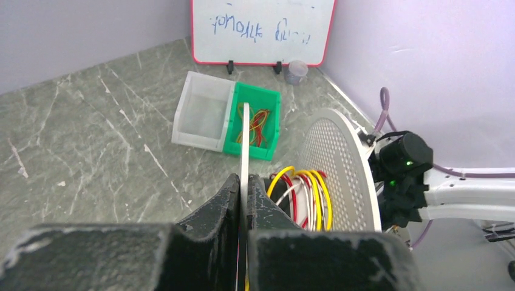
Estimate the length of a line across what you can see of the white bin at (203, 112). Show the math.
Actual span ≈ 18.8 cm
Edges: (195, 147), (210, 75)
Apparent span = √((210 - 195)² + (147 - 75)²) = 74 px
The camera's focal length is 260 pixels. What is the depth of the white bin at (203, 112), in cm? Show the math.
Depth = focal length × actual span / apparent span = 260 × 18.8 / 74 = 66.1 cm
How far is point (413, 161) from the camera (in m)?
0.436
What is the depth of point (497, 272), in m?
0.685
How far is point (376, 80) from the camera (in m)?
0.813
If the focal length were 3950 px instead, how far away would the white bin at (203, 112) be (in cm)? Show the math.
Depth = focal length × actual span / apparent span = 3950 × 18.8 / 74 = 1003.5 cm
